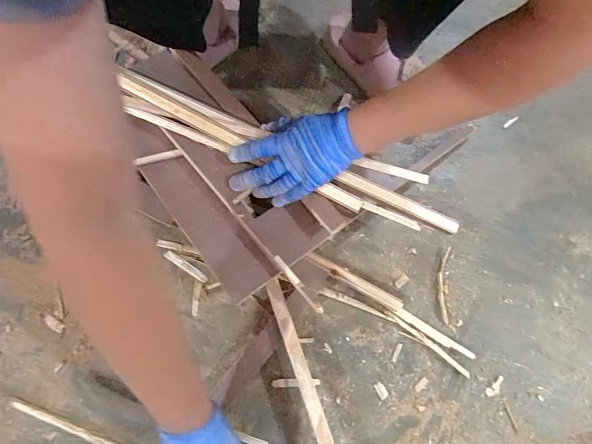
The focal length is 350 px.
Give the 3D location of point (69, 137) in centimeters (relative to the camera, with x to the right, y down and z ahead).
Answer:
(-14.0, -5.3, 21.6)

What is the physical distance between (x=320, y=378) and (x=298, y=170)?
270 mm

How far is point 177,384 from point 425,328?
323 millimetres

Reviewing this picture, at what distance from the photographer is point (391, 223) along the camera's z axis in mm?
533

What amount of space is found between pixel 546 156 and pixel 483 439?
0.450 m

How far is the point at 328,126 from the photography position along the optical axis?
1.333ft

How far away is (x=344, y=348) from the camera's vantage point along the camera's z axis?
47.2 centimetres

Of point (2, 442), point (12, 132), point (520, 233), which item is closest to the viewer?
point (12, 132)

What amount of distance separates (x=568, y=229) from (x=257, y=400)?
0.524 metres

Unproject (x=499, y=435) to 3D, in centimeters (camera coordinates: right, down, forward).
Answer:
(25.5, 26.7, 43.7)

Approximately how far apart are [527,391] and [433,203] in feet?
0.924

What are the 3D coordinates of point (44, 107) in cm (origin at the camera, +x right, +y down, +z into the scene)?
(-14.5, -6.6, 20.0)

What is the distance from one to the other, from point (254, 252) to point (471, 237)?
0.333 m

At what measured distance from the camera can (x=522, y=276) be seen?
0.503 m

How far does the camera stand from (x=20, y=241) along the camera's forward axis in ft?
1.637

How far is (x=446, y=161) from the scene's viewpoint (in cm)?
57.2

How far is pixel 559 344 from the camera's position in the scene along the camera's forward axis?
1.570 ft

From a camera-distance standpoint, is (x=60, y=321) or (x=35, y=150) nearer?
(x=35, y=150)

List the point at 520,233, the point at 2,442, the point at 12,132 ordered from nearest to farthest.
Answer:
the point at 12,132 < the point at 2,442 < the point at 520,233

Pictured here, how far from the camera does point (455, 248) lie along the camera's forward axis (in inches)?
20.30

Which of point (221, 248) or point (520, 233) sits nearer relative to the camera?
point (221, 248)

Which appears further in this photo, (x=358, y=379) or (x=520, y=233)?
(x=520, y=233)

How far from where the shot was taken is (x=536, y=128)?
1.942 feet
